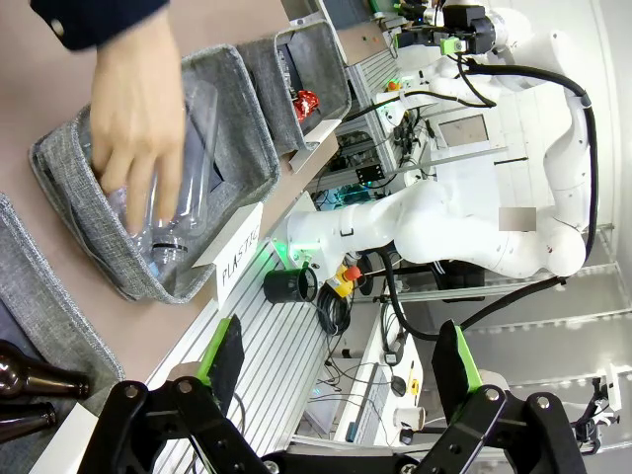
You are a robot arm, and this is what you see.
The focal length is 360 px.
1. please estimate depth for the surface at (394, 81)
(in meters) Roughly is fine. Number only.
1.67
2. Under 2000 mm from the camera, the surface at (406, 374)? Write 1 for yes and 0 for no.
1
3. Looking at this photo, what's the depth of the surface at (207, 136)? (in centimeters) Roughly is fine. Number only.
49
